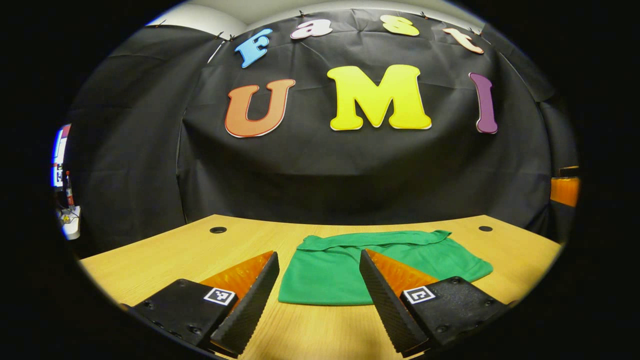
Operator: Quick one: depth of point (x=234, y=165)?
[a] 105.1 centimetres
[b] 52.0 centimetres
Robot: b
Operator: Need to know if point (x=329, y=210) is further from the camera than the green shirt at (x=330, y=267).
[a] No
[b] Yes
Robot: b
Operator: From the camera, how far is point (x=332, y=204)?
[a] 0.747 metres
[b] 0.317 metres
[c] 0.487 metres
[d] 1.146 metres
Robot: c
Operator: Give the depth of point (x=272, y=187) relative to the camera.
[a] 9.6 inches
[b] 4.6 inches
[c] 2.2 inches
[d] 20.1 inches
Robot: d
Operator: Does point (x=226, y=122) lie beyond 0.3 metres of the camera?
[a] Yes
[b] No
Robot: a
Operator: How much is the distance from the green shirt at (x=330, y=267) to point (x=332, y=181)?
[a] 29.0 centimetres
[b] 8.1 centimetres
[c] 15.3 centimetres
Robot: a
